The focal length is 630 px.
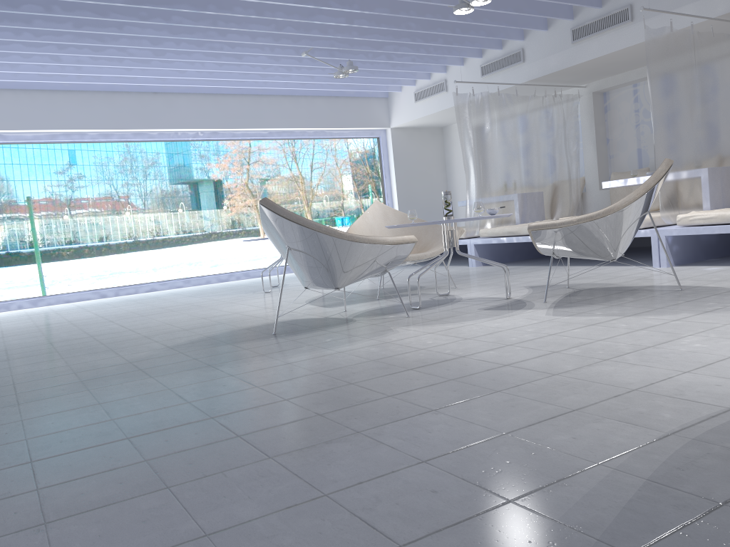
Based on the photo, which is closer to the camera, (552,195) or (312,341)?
(312,341)

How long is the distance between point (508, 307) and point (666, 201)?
2086mm

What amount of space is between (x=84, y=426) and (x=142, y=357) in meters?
1.21

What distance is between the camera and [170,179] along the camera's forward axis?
9.65 meters

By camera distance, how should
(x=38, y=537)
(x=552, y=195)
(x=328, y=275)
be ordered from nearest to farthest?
(x=38, y=537)
(x=328, y=275)
(x=552, y=195)

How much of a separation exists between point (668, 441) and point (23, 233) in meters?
9.05

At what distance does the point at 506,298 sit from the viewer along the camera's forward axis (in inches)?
157

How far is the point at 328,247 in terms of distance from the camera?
338cm

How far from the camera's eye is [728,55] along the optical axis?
5361 millimetres

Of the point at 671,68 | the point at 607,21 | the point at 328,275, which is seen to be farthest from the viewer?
the point at 607,21

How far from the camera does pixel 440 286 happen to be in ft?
16.8

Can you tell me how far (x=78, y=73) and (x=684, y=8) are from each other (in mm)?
5943

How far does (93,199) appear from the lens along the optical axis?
9101mm

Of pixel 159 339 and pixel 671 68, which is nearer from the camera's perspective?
pixel 159 339

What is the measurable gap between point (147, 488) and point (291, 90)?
311 inches

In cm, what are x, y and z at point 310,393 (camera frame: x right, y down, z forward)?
(-18, 41, 214)

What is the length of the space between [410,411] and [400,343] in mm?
1047

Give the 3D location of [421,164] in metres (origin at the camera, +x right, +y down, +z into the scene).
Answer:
(0.89, -1.71, 9.89)

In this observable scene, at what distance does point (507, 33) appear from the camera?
7.00 metres

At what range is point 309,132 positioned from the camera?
904 centimetres

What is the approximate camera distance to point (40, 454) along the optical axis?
69.6 inches

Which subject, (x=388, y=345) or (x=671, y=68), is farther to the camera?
(x=671, y=68)

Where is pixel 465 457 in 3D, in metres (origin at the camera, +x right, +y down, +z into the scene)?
(0.23, 0.42, 1.43)
